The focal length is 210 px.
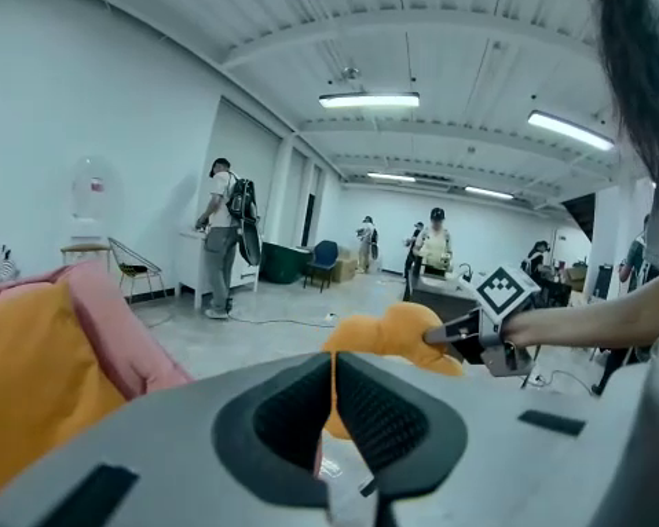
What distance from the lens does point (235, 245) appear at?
1951 mm

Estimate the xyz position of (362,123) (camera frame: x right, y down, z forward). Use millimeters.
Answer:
(528, -2242, 2866)

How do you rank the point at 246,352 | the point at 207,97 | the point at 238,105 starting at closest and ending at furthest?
the point at 246,352 → the point at 207,97 → the point at 238,105

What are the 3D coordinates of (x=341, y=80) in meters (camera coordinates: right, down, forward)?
(0.149, -2.236, 1.992)

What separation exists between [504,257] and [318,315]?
4.693 metres

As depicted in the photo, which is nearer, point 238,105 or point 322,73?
point 322,73

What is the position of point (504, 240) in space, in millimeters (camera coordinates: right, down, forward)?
(4177, -507, 4046)

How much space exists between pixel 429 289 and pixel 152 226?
2.490 m

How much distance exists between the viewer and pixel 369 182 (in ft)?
16.063

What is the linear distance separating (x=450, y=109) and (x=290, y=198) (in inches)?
126.67

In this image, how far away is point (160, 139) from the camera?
1.469 meters

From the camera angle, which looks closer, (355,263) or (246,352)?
(246,352)

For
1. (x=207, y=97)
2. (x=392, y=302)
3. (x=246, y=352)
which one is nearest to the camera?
(x=246, y=352)

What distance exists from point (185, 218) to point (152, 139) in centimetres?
89.5

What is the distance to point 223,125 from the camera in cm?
221.5

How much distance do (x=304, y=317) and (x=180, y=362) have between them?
1.326 metres

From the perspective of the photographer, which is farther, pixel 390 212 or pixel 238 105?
pixel 390 212

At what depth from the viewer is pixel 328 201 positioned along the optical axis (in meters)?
4.812

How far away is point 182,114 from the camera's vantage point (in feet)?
5.166

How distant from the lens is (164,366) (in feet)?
1.219

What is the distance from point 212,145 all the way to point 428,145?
349.9cm

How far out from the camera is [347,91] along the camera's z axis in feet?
7.220

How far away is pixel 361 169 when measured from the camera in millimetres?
4654
